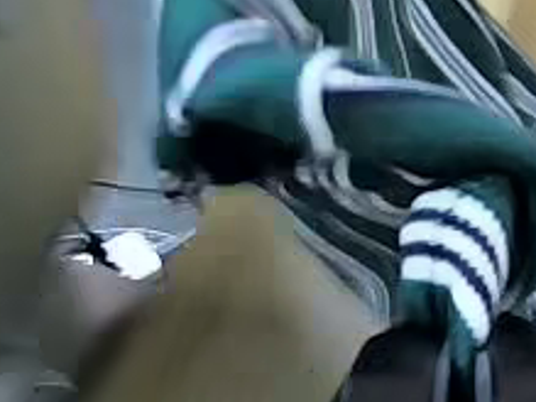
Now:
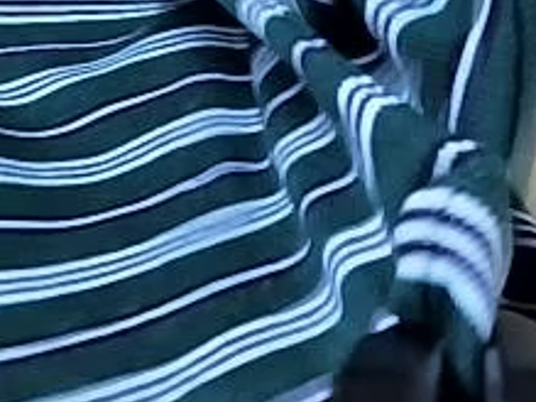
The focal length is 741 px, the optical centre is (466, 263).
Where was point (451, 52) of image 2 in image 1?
moved
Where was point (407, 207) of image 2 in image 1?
on the gripper
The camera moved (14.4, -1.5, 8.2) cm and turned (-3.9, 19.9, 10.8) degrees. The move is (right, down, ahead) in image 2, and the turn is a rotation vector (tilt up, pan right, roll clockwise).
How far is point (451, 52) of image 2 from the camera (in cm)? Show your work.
Same point in image 1: it moved, so can't triangulate
Depth ≈ 13.0 cm
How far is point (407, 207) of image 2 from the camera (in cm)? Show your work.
Same point in image 1: it moves with the camera, so can't triangulate
Depth ≈ 9.4 cm
